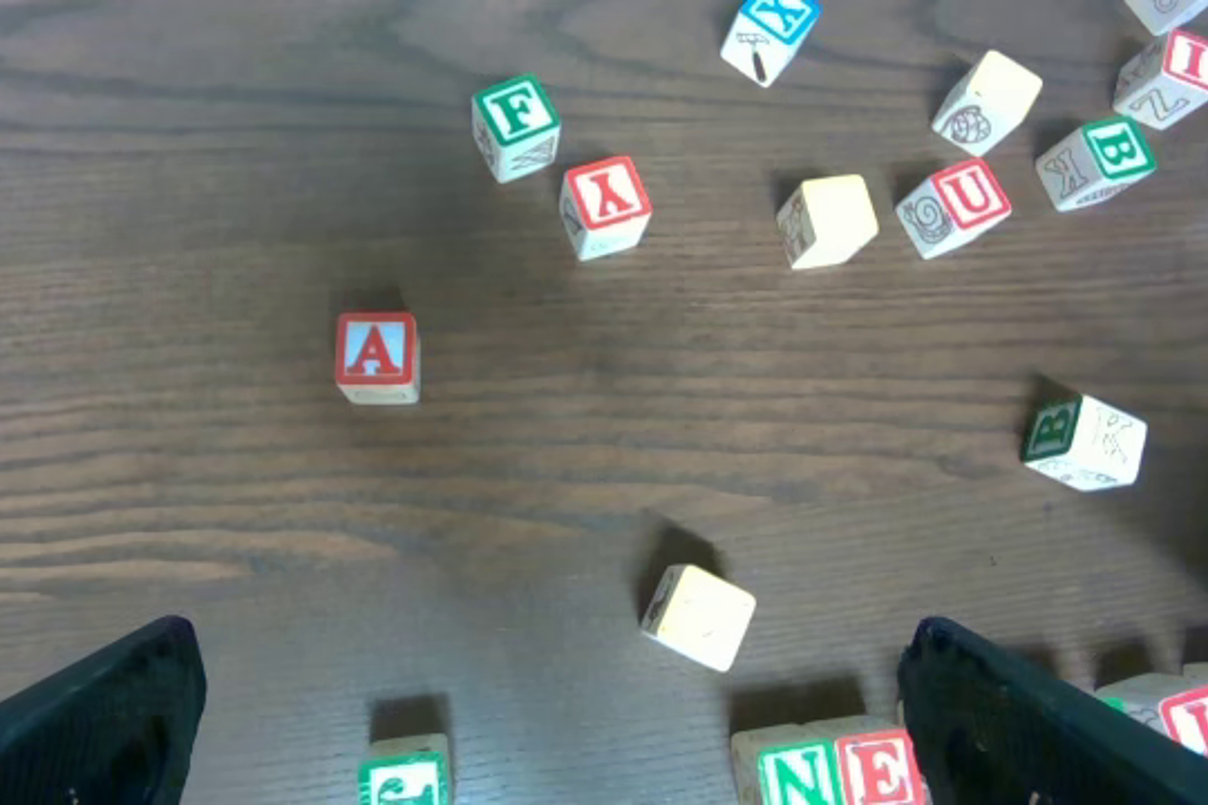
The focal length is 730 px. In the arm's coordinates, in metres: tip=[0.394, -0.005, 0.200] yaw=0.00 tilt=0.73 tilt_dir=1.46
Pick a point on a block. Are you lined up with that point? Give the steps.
Block: at (703, 607)
Spot straight below the gripper: (492, 623)
Error right in the picture ≈ 0.078 m
Error up in the picture ≈ 0.007 m
Picture right, in the arm's axes = (cos(yaw), sin(yaw)) = (cos(0.00), sin(0.00)) = (1.000, 0.000)
Picture up, in the arm's axes = (-sin(yaw), cos(yaw)) = (0.000, 1.000)
Move = error right · picture right + error up · picture up = 0.078 · (1.000, 0.000) + 0.007 · (0.000, 1.000) = (0.078, 0.007) m
Target = tip + move = (0.394, -0.005) + (0.078, 0.007) = (0.472, 0.002) m
Distance to move = √(0.078² + 0.007²) = 0.078 m
Lined up (within 0.02 m)? 0.078 ≥ 0.02, so no
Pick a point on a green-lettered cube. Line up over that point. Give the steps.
Green-lettered cube: at (1086, 437)
Spot straight below the gripper: (492, 623)
Error right in the picture ≈ 0.246 m
Error up in the picture ≈ 0.076 m
Picture right, in the arm's axes = (cos(yaw), sin(yaw)) = (cos(0.00), sin(0.00)) = (1.000, 0.000)
Picture up, in the arm's axes = (-sin(yaw), cos(yaw)) = (0.000, 1.000)
Move = error right · picture right + error up · picture up = 0.246 · (1.000, 0.000) + 0.076 · (0.000, 1.000) = (0.246, 0.076) m
Target = tip + move = (0.394, -0.005) + (0.246, 0.076) = (0.640, 0.071) m
Distance to move = √(0.246² + 0.076²) = 0.257 m
Lined up already (within 0.02 m)? 0.257 ≥ 0.02, so no
